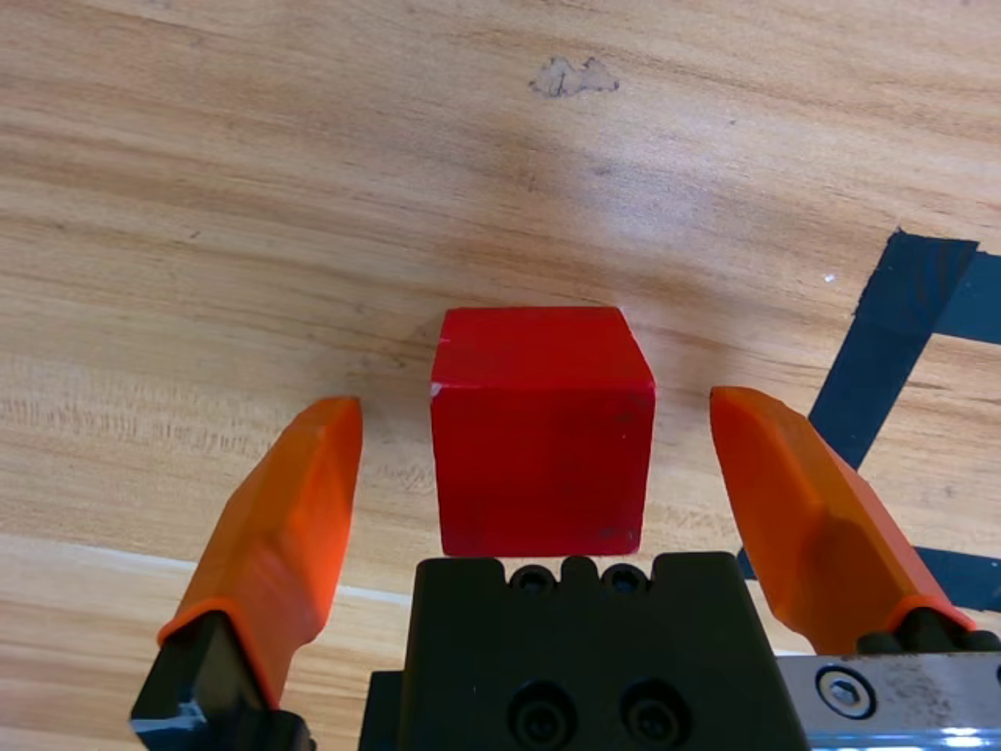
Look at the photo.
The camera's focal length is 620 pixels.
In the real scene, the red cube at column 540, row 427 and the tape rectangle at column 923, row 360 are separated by 10.6 centimeters, point to point.
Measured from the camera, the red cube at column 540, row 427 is 10.7 centimeters away.
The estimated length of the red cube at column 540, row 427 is 5.4 centimeters.
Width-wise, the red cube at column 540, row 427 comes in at 3.8 centimeters.
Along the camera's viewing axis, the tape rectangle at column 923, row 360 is 14.9 centimeters out.
